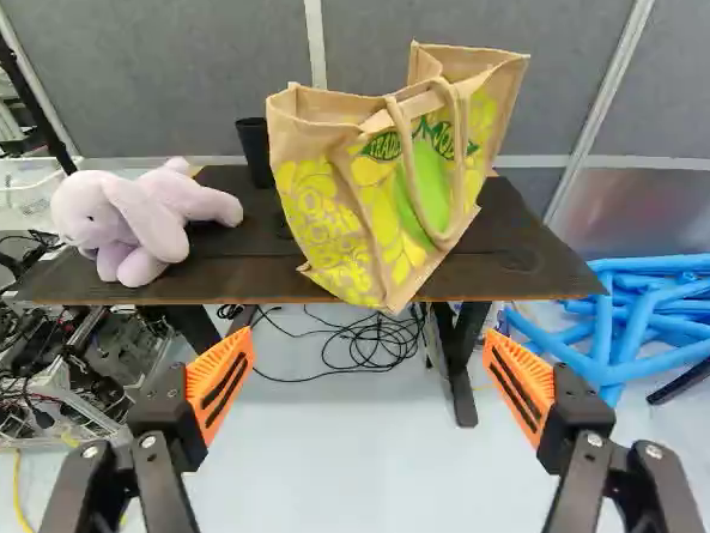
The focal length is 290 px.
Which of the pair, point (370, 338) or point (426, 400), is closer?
point (426, 400)

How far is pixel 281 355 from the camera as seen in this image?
1140mm

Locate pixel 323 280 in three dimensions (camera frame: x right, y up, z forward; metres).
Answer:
(-0.050, -0.023, 0.457)

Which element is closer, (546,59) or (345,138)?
(345,138)

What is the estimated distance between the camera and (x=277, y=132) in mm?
308

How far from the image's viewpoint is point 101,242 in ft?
1.56

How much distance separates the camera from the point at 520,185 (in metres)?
1.04

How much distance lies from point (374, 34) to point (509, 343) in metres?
0.91

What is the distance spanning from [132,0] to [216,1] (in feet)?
0.73

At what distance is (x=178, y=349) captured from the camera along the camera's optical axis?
3.786ft

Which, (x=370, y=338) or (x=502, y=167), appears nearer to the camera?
(x=502, y=167)

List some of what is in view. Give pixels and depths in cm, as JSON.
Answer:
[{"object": "table", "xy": [243, 247], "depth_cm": 60.1}]

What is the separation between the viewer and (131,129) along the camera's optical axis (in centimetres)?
96.2

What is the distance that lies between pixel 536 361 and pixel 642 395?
132.2 centimetres

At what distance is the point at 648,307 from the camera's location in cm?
104.4

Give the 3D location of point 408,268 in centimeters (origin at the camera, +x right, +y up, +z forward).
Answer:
(9.1, -0.4, 48.4)

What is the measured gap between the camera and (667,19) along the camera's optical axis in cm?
72.9

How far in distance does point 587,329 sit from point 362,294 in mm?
1134
